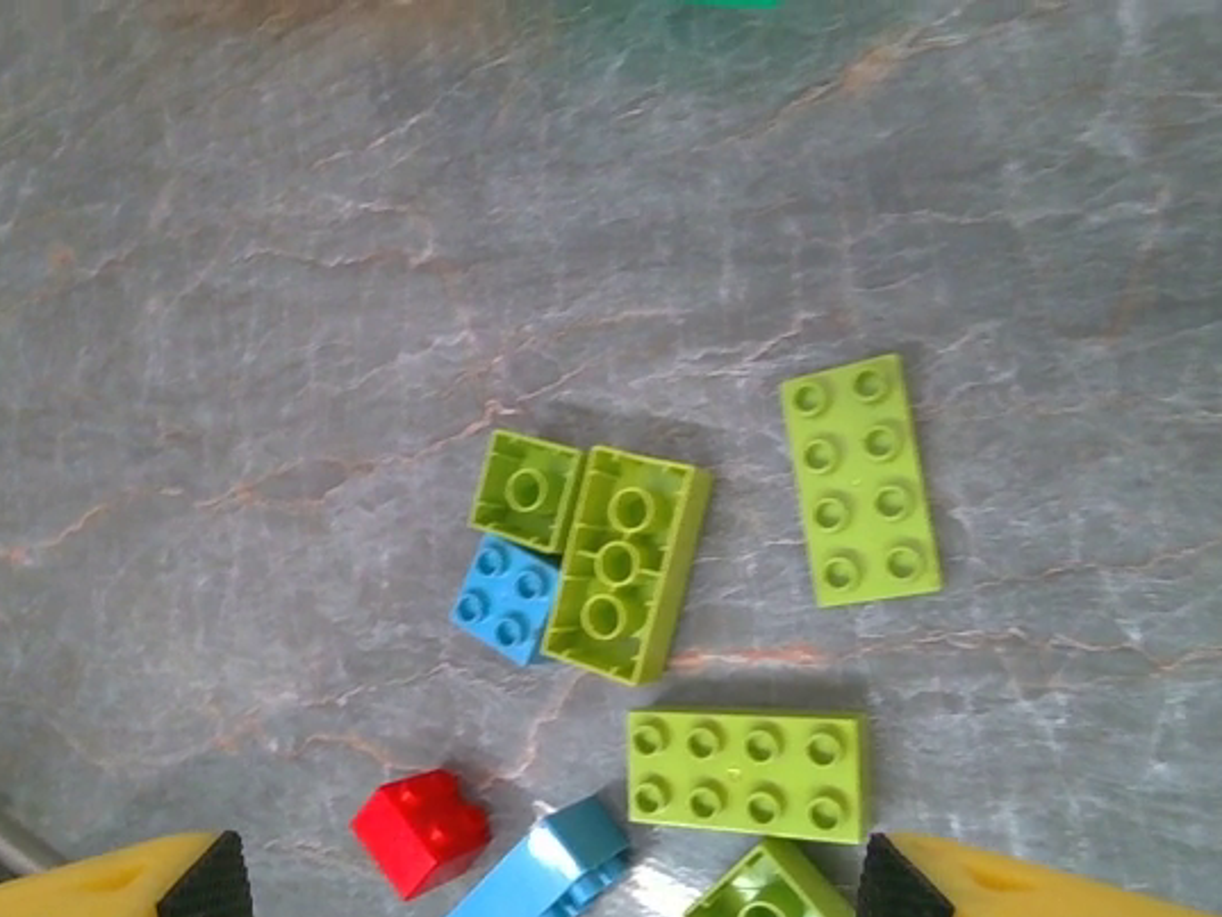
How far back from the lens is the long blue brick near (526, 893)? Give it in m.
0.25 m
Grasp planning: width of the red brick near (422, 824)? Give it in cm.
4 cm
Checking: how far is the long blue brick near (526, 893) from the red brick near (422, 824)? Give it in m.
0.04 m
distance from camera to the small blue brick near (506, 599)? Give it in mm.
277 mm
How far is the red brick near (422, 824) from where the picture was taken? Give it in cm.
28 cm
